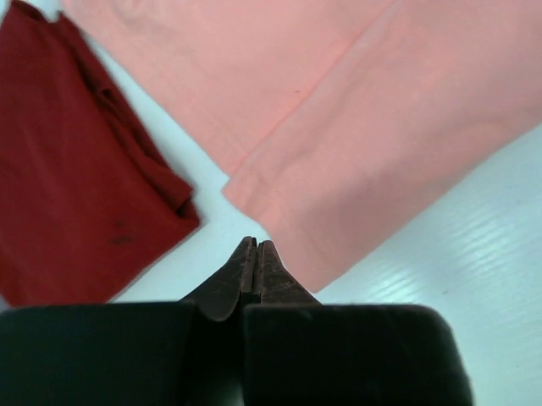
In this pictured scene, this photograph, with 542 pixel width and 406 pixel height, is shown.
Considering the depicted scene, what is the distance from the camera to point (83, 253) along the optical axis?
10.51 inches

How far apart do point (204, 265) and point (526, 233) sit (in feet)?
0.676

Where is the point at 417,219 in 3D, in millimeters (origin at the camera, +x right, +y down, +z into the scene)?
(81, 7, 185)

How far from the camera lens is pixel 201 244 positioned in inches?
10.04

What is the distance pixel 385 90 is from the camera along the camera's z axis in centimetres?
17.9

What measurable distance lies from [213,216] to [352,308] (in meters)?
0.217

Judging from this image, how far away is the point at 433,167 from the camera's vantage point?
176 millimetres

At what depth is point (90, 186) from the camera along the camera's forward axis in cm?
24.4

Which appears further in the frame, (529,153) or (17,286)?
(17,286)

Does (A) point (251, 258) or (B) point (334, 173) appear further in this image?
(B) point (334, 173)

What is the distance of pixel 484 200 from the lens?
17.0cm

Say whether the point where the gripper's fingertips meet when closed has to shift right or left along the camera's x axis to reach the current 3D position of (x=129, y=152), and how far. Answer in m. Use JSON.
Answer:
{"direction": "left", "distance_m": 0.096}

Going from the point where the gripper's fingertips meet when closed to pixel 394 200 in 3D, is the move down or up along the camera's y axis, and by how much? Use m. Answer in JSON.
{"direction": "up", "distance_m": 0.021}

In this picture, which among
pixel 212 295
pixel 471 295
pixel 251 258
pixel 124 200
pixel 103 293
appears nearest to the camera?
pixel 212 295

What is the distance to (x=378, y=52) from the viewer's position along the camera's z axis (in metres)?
0.176

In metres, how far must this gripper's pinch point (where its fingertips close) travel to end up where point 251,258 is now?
0.035

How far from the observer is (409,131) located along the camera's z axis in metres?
0.178

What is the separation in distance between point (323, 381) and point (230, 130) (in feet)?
0.682

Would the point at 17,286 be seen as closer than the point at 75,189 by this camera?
No

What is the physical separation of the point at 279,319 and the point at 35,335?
0.95 inches

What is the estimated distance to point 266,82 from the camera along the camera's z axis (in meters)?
0.206

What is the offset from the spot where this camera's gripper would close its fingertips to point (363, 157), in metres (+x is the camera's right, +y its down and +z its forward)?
(0.058, -0.045, 0.041)

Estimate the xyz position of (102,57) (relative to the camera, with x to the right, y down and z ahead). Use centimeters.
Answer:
(-13.4, -11.7, 25.6)

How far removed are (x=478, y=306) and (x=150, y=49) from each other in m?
0.269

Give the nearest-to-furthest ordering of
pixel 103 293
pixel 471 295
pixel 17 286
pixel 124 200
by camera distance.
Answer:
pixel 471 295 → pixel 124 200 → pixel 103 293 → pixel 17 286

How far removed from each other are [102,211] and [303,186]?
0.151 metres

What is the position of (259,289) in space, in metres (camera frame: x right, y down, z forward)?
(-0.004, 0.022, 0.088)
